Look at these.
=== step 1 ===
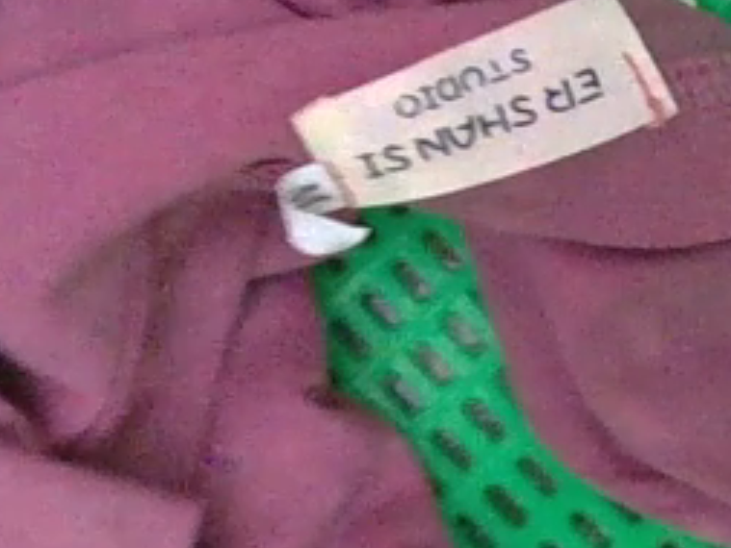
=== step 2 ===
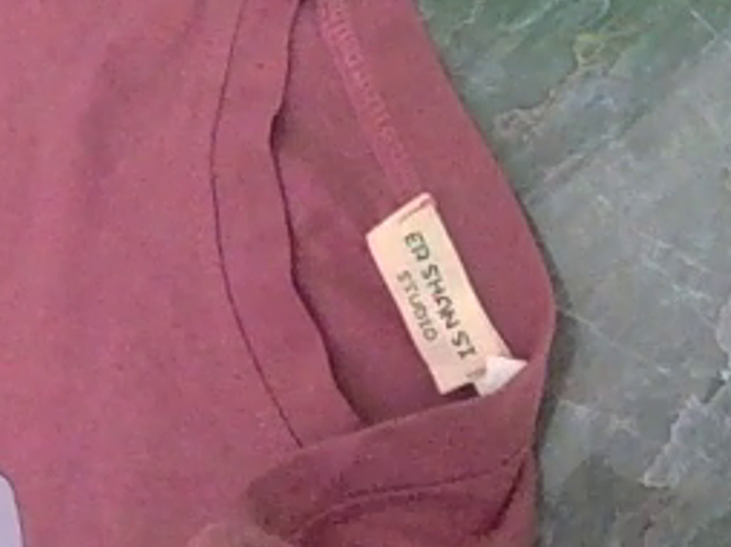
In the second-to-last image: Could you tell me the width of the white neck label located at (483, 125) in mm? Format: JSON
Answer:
{"value_mm": 16}
